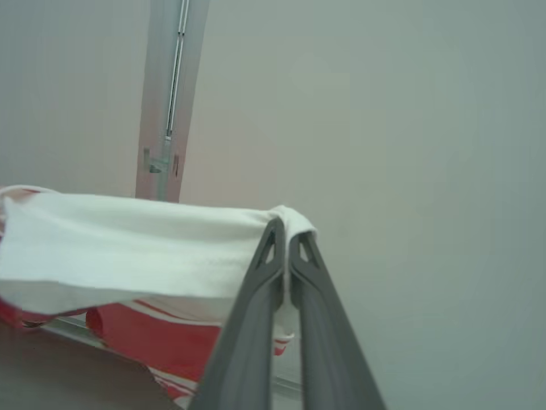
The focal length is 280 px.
The distance between the lens and pixel (296,110) is 16.2 in.
Pixel (487,19) has a depth from the camera of 13.9 in.
Pixel (459,265) and pixel (523,74) differ in depth, and the closer of them is pixel (523,74).
Pixel (287,146) has a depth from the camera of 17.0 in.
From the viewpoint of this photo, pixel (541,140) is 15.6 in away.
